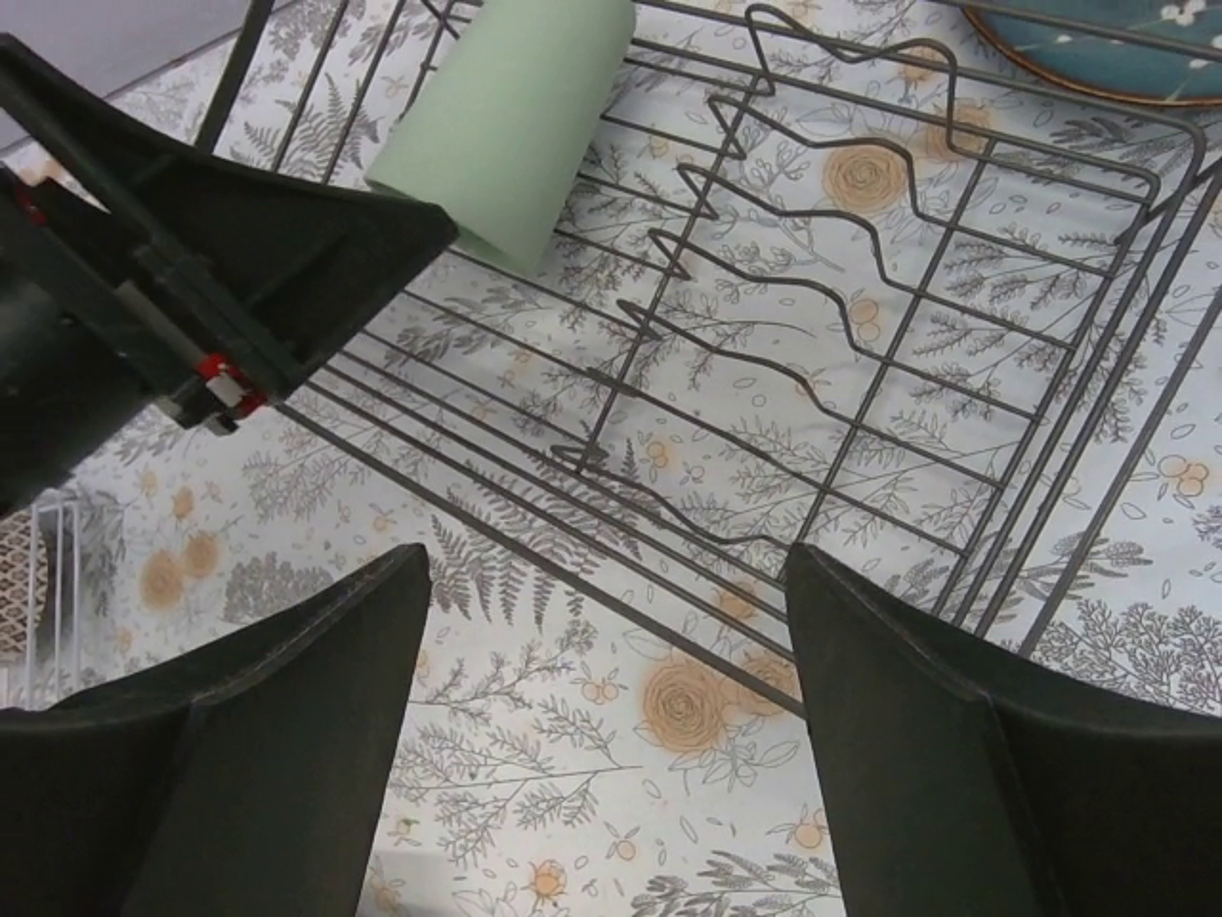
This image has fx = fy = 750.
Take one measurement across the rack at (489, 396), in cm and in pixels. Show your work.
True span ≈ 28.3 cm
Opposite edges: (662, 639), (851, 37)
Span in pixels = √((851 - 662)² + (639 - 37)²) = 631 px
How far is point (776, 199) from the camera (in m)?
0.36
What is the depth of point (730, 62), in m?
0.37
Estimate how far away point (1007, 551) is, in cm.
31.2
